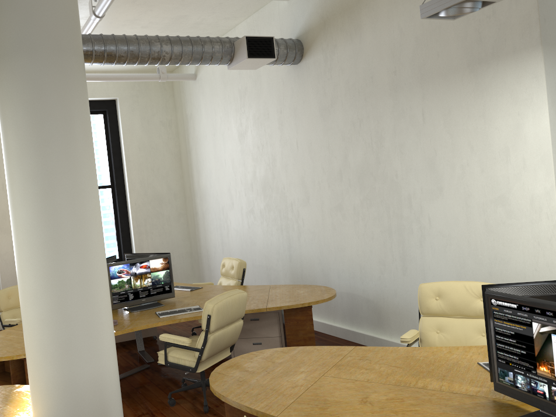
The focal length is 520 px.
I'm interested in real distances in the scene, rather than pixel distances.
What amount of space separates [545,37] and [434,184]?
150 centimetres

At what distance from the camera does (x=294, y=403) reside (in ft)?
9.41

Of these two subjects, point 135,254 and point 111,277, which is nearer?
point 111,277

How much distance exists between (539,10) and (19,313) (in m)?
6.11

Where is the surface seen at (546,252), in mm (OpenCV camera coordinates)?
(2052, 346, 4555)

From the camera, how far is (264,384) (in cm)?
316

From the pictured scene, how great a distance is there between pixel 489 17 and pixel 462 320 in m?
2.48

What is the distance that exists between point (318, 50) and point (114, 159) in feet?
15.8

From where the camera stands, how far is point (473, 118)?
4.93 m

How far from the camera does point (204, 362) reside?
4601mm

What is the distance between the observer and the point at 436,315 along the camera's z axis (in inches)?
177

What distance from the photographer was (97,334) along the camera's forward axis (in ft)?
8.99

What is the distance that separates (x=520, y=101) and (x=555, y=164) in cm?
56

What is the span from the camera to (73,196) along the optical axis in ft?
8.76

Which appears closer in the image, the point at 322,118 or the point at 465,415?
the point at 465,415

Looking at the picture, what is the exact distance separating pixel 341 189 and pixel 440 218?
1363 millimetres

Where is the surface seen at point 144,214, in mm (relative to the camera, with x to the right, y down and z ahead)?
(-2539, 117, 9688)

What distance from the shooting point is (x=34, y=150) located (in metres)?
2.58

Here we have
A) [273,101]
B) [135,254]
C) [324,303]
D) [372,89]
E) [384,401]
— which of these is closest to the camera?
[384,401]

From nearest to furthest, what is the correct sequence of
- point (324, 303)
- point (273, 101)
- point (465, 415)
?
point (465, 415) < point (324, 303) < point (273, 101)

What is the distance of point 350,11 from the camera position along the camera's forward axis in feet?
19.6

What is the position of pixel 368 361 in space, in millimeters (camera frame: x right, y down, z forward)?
(566, 980, 3504)

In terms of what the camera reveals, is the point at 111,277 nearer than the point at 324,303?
Yes
